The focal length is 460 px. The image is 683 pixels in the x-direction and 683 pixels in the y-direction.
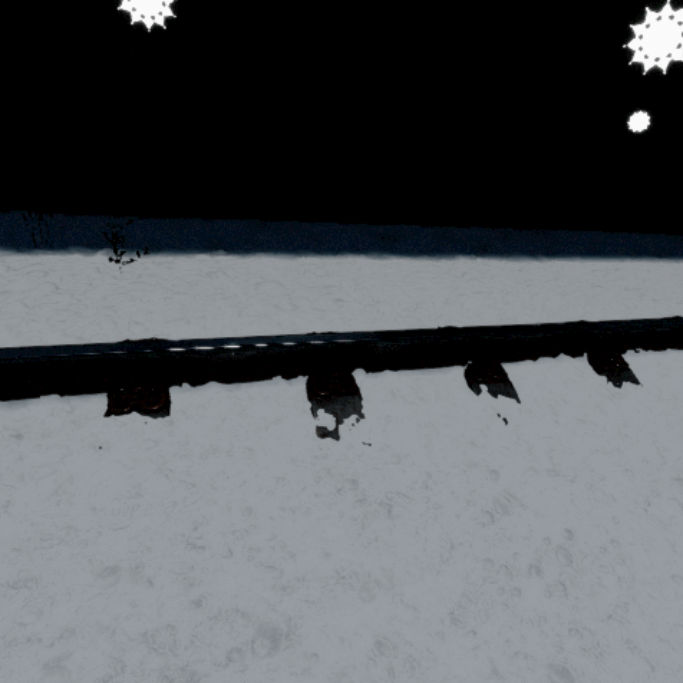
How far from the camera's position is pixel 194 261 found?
9.88ft

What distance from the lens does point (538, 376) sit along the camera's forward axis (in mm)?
2501

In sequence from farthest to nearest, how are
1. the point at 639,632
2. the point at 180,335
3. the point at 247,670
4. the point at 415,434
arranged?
the point at 180,335 → the point at 415,434 → the point at 639,632 → the point at 247,670

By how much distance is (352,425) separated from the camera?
6.98ft

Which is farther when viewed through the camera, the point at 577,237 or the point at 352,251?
the point at 577,237

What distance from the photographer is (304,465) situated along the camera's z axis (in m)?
1.95

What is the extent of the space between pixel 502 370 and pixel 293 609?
1.51m

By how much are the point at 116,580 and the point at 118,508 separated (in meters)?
0.24

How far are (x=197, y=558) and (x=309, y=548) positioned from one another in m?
0.37

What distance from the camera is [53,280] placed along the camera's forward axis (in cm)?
261

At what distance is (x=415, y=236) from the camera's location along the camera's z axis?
379cm

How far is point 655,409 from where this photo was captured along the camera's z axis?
244cm

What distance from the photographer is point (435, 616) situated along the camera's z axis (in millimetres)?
1616

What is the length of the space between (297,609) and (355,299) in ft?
5.59

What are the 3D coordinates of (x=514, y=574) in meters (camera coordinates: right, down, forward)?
(0.64, 0.85, 1.73)

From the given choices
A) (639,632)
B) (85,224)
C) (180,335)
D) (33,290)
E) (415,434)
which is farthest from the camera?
(85,224)

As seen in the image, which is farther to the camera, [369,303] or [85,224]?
[85,224]

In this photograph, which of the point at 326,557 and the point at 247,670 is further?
the point at 326,557

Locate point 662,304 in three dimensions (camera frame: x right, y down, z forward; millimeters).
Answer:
(2425, -281, 3263)

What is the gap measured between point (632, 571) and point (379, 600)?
1.02 m

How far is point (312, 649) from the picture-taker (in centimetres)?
150

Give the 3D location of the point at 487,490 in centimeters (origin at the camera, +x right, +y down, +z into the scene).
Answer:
(63, 62, 197)

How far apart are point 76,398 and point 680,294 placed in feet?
13.5
